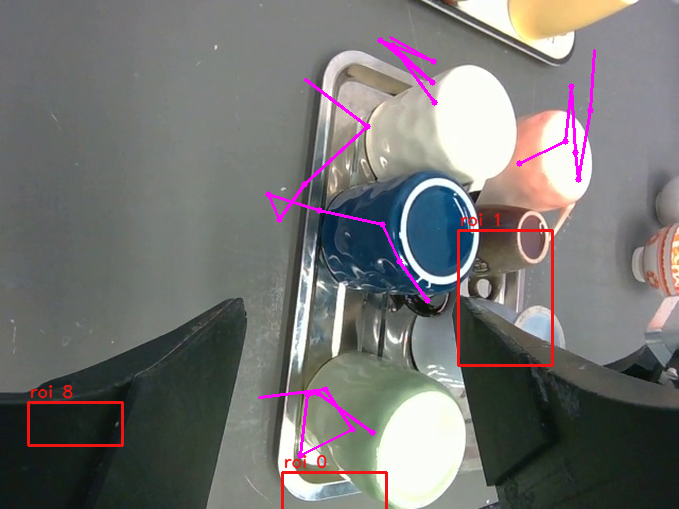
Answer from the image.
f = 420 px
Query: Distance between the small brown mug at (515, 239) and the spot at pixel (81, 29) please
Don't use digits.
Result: three hundred sixteen millimetres
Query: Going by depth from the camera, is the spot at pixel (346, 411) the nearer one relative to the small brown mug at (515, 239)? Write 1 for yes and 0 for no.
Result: 1
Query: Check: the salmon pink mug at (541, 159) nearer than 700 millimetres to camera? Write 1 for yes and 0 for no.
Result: 1
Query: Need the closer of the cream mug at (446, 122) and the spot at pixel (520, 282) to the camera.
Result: the cream mug at (446, 122)
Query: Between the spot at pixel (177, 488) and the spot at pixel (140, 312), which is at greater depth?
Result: the spot at pixel (140, 312)
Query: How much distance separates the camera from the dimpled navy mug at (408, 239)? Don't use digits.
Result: two hundred fifty-eight millimetres
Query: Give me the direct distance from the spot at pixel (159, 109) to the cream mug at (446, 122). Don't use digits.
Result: one hundred eighty-eight millimetres
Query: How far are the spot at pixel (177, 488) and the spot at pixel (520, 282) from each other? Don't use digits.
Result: four hundred eleven millimetres
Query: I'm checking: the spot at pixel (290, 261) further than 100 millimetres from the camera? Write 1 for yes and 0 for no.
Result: 1
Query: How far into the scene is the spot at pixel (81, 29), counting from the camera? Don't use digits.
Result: two hundred forty-two millimetres
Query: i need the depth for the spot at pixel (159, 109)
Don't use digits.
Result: two hundred sixty-four millimetres
